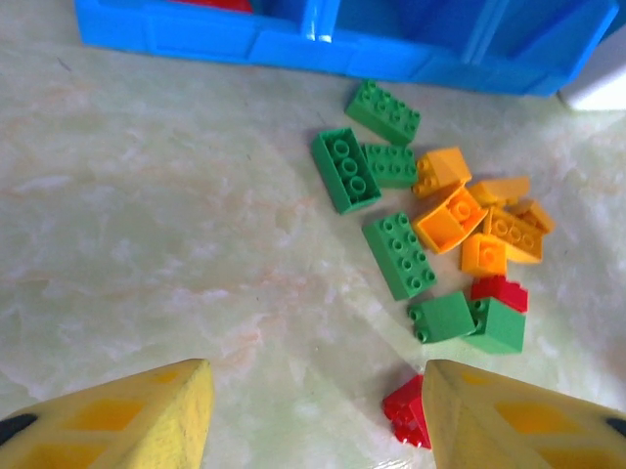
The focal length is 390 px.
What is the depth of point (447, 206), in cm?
30.9
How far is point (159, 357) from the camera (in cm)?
22.8
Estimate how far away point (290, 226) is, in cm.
28.8
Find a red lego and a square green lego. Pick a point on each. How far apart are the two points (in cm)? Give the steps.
Red lego: pixel (496, 287), depth ≈ 31.2 cm
Square green lego: pixel (499, 334), depth ≈ 29.2 cm
Gap in the image plane ≈ 3.4 cm
Depth gap = 31.2 − 29.2 = 2.0 cm
Distance = √(gap in the image plane² + depth gap²) = √(3.4² + 2.0²) = 3.9 cm
